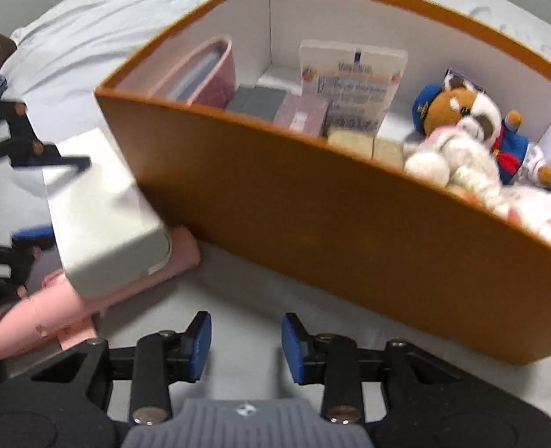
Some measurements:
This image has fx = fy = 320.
(1) What's the length of the vector from the spot at <458, 96> to the spot at <224, 119> (cm)?
Solution: about 20.4 centimeters
(2) Guess how far the spot at <269, 335> is from the lens. I need it in cm.
Solution: about 17.6 centimeters
(3) In this image, is the spot at <224, 119> over 8 centimeters away from the camera? (Y/N)
Solution: Y
(4) Where along the depth axis is the spot at <458, 96>, counting from the camera (cm)?
Solution: about 21.5 centimeters
(5) Which is further into the scene, the spot at <77, 229> or the spot at <247, 424>?
Solution: the spot at <77, 229>
